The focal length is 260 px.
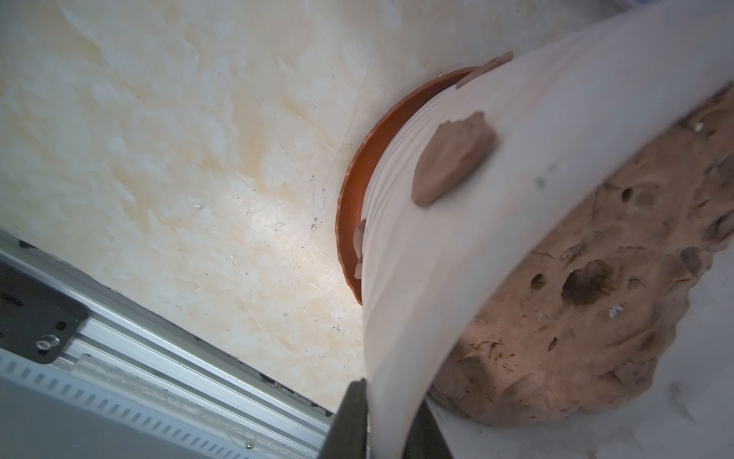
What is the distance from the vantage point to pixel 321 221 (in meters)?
0.22

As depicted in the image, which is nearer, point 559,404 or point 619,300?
point 619,300

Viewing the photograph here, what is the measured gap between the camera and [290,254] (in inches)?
8.90

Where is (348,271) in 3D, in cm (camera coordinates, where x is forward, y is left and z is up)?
(22.7, 2.2, -2.6)

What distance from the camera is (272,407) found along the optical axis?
0.995 feet

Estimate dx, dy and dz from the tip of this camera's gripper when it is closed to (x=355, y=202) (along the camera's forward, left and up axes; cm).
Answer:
(10.8, 1.4, 7.7)

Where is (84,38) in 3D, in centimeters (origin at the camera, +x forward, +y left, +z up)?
(15.4, 17.3, 11.3)

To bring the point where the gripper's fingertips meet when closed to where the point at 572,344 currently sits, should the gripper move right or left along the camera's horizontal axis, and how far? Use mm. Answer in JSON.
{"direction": "right", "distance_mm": 99}

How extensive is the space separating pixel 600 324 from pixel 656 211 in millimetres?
55

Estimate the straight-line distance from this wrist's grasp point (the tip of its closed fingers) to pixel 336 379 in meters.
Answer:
0.23

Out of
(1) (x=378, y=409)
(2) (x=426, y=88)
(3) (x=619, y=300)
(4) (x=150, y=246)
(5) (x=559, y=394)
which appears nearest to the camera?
(1) (x=378, y=409)

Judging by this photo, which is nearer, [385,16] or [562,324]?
[562,324]

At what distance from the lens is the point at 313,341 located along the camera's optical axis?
0.883 ft

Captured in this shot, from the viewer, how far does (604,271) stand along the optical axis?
11.7cm

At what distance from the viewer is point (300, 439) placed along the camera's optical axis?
1.086ft

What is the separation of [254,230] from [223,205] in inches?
1.13

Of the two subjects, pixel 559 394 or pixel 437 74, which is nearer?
pixel 559 394

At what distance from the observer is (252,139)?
185mm

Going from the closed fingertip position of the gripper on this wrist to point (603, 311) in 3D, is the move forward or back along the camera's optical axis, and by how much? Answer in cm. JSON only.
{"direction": "forward", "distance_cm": 2.8}

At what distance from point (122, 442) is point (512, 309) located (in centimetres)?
44.5

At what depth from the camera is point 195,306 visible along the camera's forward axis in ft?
0.78

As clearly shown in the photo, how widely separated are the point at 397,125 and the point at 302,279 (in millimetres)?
148

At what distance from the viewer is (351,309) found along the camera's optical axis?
0.26 meters

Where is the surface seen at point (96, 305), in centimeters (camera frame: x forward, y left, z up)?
(22.8, 24.6, -5.4)

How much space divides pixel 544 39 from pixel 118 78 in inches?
11.13

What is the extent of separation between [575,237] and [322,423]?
0.34m

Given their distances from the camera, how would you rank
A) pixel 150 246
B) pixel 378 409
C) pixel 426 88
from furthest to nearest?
pixel 150 246 → pixel 426 88 → pixel 378 409
